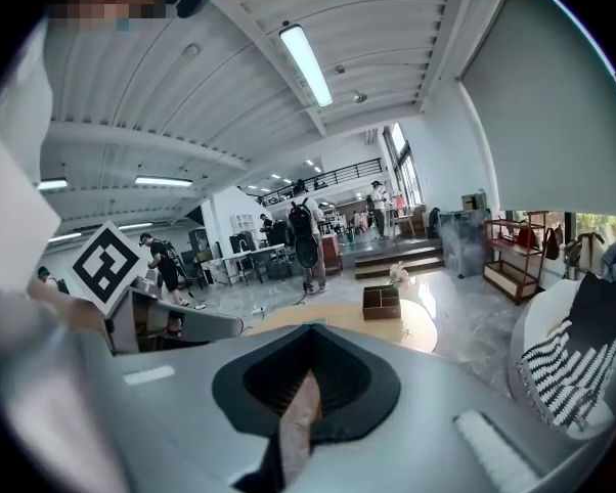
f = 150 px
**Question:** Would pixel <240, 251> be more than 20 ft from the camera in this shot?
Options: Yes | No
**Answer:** No

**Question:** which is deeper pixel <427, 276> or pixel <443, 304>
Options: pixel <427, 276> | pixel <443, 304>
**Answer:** pixel <427, 276>

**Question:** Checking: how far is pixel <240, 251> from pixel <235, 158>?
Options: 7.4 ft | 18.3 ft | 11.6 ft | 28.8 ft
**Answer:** 7.4 ft

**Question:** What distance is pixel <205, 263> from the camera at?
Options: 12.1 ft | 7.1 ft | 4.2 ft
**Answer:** 12.1 ft

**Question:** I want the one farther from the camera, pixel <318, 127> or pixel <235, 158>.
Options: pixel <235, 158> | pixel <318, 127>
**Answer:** pixel <235, 158>

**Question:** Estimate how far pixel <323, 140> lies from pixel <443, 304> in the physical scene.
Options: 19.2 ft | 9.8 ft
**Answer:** 9.8 ft

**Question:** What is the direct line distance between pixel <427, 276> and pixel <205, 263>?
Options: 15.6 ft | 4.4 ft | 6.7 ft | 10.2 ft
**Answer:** 15.6 ft

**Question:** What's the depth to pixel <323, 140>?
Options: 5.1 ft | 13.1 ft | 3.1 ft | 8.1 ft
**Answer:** 8.1 ft

